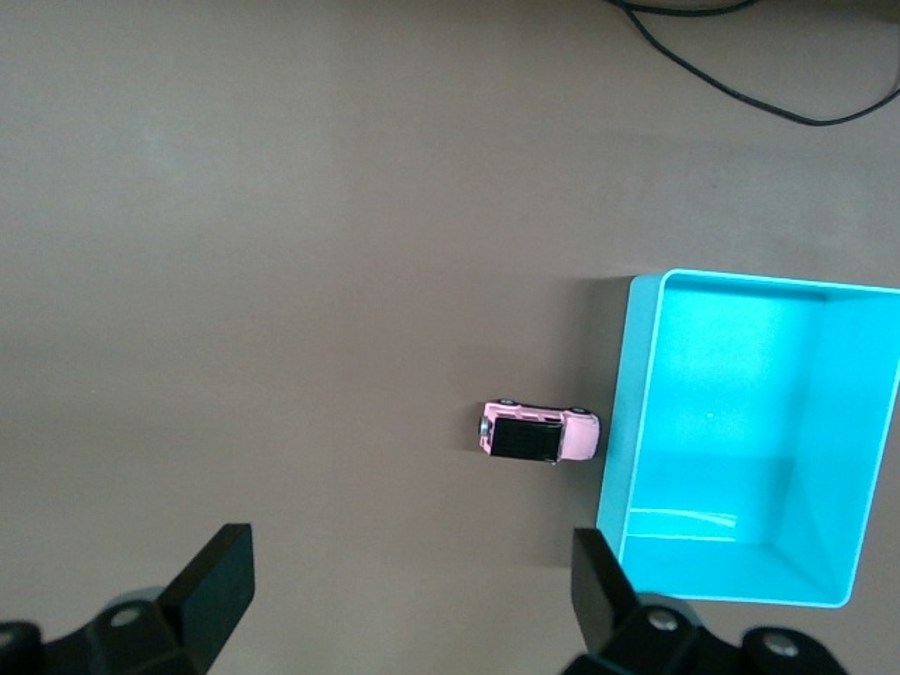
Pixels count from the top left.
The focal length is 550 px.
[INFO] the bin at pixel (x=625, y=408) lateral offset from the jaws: Right by 18.7cm.
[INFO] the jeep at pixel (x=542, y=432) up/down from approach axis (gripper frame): Down by 8.0cm.
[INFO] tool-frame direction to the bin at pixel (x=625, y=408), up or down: Down.
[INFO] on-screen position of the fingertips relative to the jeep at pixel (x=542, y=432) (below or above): Below.
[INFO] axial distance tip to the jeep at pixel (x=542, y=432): 38.6cm.
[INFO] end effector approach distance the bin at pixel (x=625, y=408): 37.8cm.
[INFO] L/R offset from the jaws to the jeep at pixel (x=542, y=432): Right by 10.5cm.
